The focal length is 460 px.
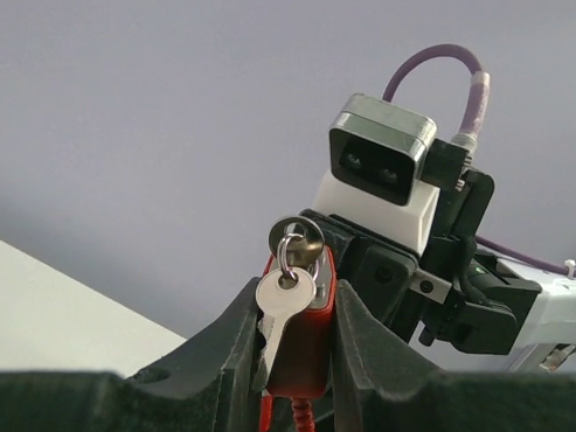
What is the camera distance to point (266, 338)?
0.11m

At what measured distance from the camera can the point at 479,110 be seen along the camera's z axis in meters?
0.23

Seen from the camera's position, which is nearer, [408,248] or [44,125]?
[408,248]

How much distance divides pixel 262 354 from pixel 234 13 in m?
0.57

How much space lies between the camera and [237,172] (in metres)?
0.66

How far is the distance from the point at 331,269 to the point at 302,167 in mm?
534

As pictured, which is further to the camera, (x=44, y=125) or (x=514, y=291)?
(x=44, y=125)

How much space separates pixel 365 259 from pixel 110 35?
547 millimetres

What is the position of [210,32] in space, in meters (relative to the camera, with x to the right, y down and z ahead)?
(-0.100, -0.241, 0.606)

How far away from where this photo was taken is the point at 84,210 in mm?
665

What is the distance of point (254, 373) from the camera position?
0.11 m

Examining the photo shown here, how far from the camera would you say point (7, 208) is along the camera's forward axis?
2.166ft

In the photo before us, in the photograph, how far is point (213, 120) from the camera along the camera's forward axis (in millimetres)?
637

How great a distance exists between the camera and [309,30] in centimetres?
60.5

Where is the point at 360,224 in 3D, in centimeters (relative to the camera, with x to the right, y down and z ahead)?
(3.6, 0.4, 22.3)

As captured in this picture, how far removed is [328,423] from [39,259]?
60.5 cm

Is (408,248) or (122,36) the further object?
(122,36)

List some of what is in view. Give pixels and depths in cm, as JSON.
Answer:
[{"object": "key", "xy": [300, 243], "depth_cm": 12.2}]
